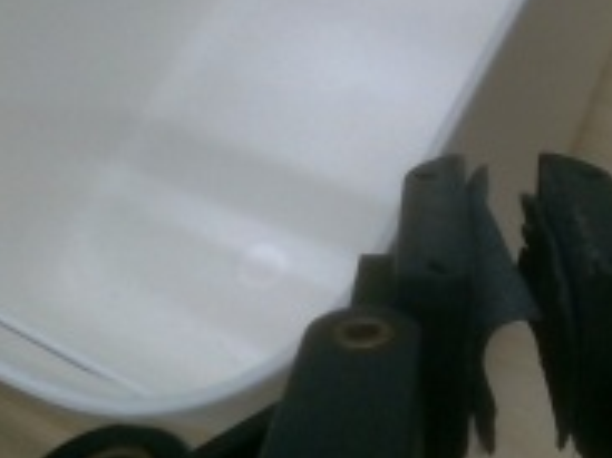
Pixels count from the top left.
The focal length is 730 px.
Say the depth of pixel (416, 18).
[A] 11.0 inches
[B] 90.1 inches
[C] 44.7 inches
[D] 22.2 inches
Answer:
[A] 11.0 inches
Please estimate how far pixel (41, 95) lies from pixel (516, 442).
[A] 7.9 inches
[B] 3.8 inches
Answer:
[A] 7.9 inches
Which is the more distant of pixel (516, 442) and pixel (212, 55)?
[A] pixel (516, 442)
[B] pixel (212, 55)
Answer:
[B] pixel (212, 55)
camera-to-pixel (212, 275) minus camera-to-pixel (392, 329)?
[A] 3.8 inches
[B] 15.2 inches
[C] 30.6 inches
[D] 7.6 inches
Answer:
[D] 7.6 inches
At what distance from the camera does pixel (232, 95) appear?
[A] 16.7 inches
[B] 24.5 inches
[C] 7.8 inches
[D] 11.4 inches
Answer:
[D] 11.4 inches
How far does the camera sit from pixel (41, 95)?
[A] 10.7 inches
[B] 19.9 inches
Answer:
[A] 10.7 inches
